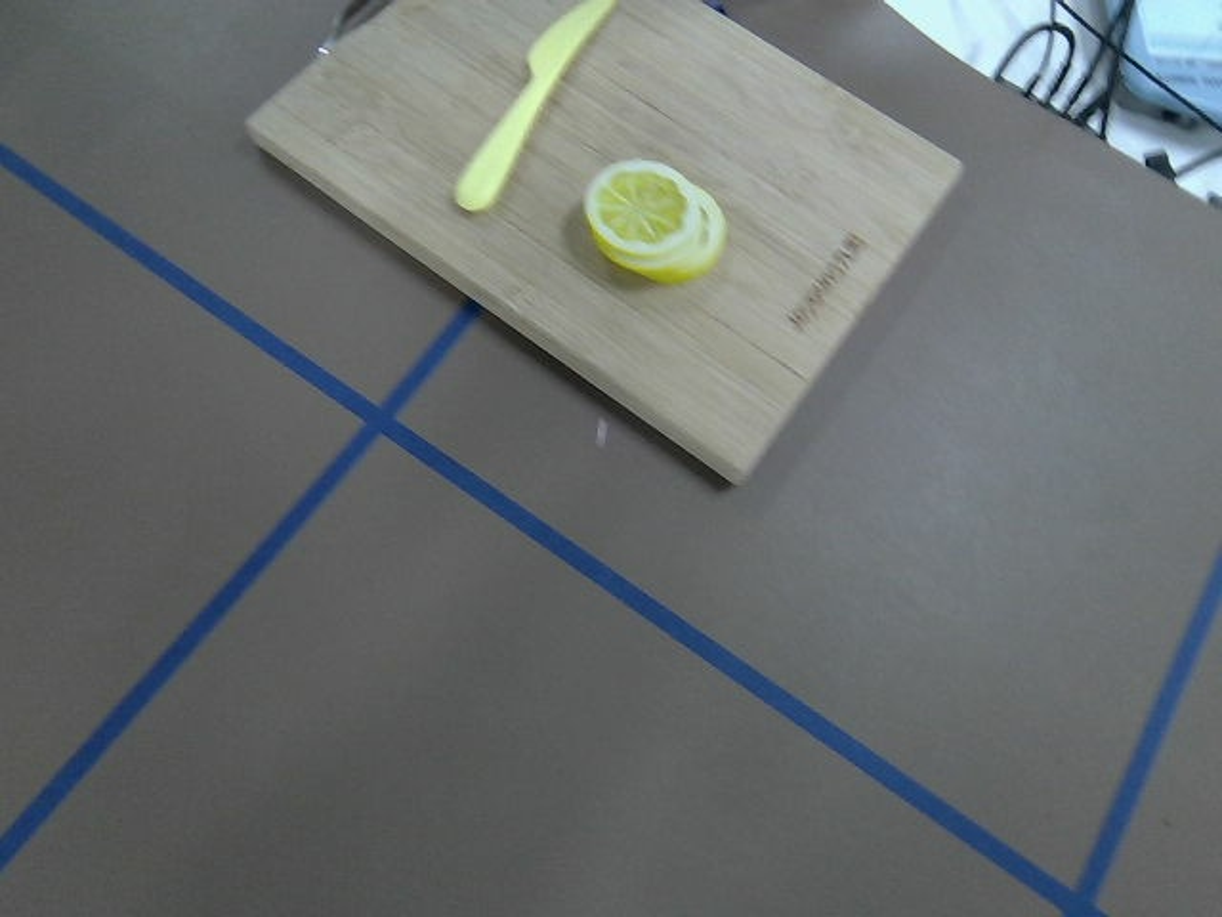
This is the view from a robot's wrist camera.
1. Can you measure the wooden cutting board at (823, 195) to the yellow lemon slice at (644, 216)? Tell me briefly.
Best guess: 10.9 centimeters.
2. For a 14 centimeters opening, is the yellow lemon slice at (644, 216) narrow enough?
Yes.
